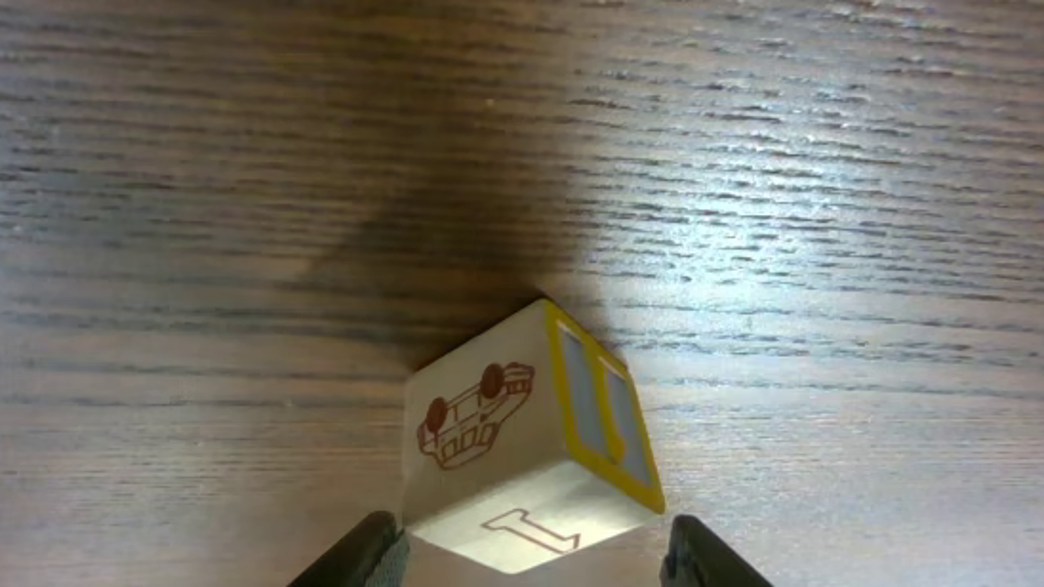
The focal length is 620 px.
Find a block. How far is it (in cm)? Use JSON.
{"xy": [532, 483], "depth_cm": 8.5}
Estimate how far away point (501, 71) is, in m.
0.074
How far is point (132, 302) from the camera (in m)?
0.094
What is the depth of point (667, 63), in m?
0.075
